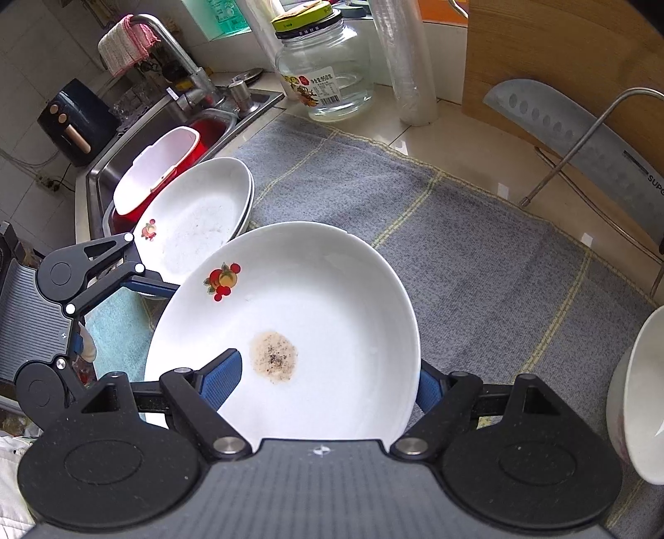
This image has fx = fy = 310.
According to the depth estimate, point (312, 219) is 27.7 centimeters from the camera.
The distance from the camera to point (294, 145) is 35.7 centimeters.
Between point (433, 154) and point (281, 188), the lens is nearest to point (433, 154).
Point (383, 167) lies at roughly 28.2 centimeters from the camera.
